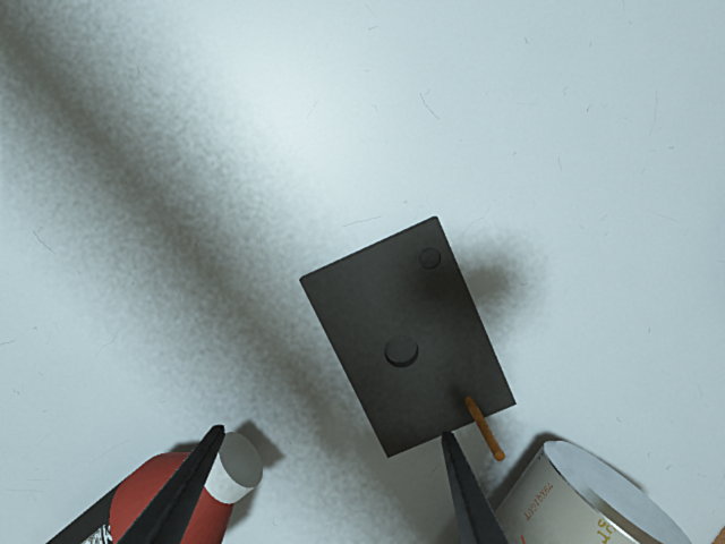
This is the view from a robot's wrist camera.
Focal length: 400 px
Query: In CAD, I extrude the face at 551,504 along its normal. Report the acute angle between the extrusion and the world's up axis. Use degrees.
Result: 72 deg
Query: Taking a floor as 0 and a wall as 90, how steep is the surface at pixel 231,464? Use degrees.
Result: 90 deg
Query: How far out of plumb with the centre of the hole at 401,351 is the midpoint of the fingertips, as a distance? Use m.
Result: 0.032 metres
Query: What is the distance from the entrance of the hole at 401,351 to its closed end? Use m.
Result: 0.007 metres
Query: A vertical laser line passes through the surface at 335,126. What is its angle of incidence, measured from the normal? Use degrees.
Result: 0 deg
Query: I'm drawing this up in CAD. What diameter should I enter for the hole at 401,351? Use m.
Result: 0.018 metres
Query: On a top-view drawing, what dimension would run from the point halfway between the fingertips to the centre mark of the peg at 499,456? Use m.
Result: 0.074 metres
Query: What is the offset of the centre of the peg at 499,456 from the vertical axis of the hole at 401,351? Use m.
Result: 0.047 metres
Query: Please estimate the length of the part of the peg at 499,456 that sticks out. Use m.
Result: 0.048 metres
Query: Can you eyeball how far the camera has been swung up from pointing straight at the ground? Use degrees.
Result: 10 deg
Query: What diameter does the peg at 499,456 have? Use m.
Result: 0.005 metres
